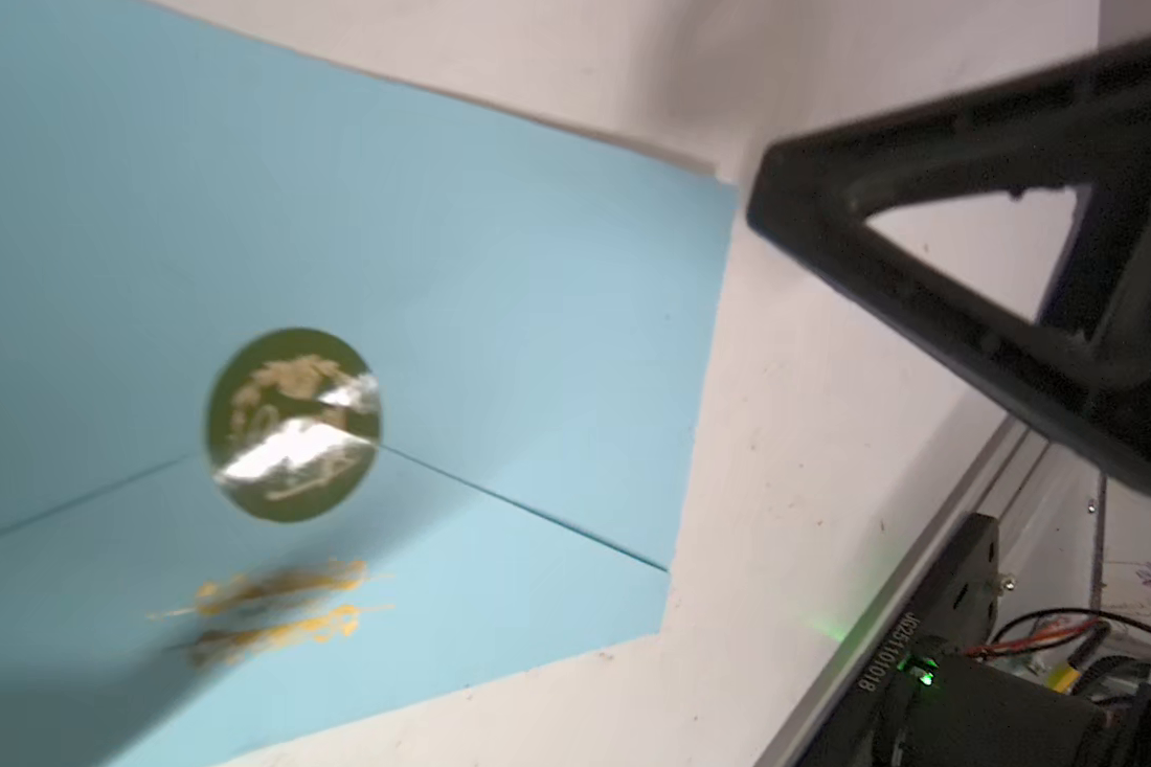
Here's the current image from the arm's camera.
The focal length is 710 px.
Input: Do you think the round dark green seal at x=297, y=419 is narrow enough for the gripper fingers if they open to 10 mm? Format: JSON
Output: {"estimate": false}
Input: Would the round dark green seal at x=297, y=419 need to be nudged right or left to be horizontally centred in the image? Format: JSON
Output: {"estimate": "right"}
